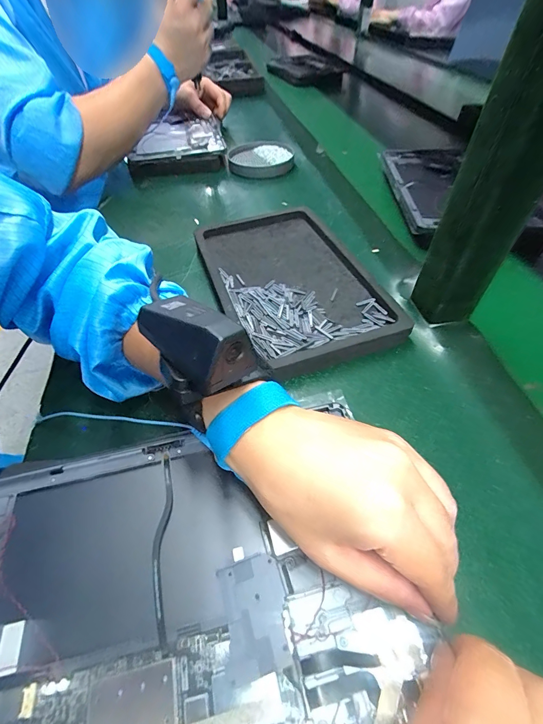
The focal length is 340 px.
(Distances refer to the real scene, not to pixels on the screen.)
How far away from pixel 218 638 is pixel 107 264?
229 millimetres

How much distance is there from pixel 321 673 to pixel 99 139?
0.731 m

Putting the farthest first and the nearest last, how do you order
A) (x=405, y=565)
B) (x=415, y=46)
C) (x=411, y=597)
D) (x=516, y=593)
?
(x=415, y=46) > (x=516, y=593) > (x=411, y=597) > (x=405, y=565)

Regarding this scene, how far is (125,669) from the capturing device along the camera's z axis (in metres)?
0.160

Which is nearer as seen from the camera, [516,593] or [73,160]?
[516,593]

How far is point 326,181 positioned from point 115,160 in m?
0.363

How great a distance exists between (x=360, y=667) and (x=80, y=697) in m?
0.128

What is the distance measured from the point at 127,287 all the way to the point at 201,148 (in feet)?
1.632

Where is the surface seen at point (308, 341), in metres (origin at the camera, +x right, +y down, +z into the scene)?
(0.032, -0.018, 0.303)

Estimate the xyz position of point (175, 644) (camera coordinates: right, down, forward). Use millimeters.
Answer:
(-46, 136, 165)

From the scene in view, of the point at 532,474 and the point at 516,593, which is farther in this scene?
the point at 532,474

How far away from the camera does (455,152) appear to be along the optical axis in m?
0.552

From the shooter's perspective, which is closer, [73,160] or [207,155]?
[73,160]

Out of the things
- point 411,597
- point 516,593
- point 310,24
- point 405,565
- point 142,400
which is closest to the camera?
point 405,565

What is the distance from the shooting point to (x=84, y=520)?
0.209m

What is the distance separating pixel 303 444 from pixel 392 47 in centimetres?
166.5

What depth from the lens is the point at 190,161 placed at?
0.577 meters

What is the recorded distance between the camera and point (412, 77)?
1129 mm

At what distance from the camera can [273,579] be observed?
0.580ft

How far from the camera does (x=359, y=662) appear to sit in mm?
159

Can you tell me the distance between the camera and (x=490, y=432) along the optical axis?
253 millimetres

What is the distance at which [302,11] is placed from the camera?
208.6cm

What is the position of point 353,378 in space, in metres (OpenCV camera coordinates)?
(0.071, 0.014, 0.297)
